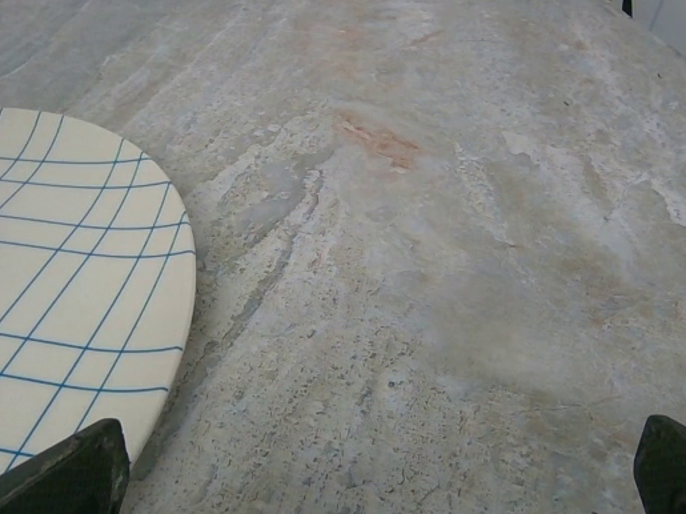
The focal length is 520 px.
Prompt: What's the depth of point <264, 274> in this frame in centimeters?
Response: About 18.1 centimeters.

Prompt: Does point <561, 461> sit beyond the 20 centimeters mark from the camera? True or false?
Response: False.

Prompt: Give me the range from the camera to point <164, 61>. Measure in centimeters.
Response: About 29.5 centimeters.

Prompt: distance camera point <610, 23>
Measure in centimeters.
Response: About 30.6 centimeters.

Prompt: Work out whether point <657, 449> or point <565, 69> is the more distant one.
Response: Point <565, 69>.

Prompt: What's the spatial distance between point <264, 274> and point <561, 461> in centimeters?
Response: About 10.7 centimeters.

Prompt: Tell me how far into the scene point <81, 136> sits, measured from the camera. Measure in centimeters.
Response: About 22.2 centimeters.

